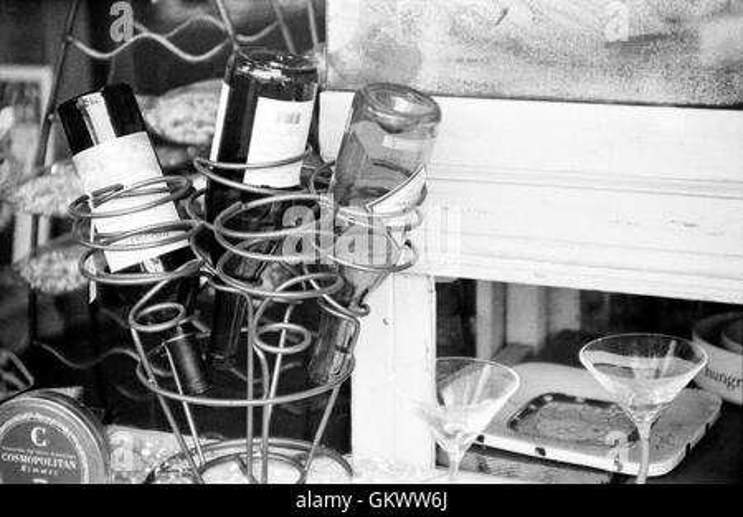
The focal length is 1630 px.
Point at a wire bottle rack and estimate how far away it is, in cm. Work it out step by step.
Pixel: (258, 321)
Edges: (202, 159), (278, 479)
Size in the image = √((278 − 202)² + (479 − 159)²) = 329 px
Actual size ≈ 29.8 cm
Depth = focal length × actual size / size in the image = 1630 × 29.8 / 329 = 147.6 cm
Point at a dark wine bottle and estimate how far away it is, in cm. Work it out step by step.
Pixel: (255, 137)
Edges: (218, 365), (274, 52)
Size in the image = √((274 − 218)² + (365 − 52)²) = 318 px
Actual size ≈ 27.5 cm
Depth = focal length × actual size / size in the image = 1630 × 27.5 / 318 = 141.0 cm
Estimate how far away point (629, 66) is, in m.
1.477
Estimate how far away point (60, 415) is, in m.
1.556
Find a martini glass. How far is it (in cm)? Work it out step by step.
Pixel: (643, 377)
Edges: (636, 334), (644, 481)
Size in the image = √((644 − 636)² + (481 − 334)²) = 147 px
Actual size ≈ 13.3 cm
Depth = focal length × actual size / size in the image = 1630 × 13.3 / 147 = 147.5 cm
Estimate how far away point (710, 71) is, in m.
1.455
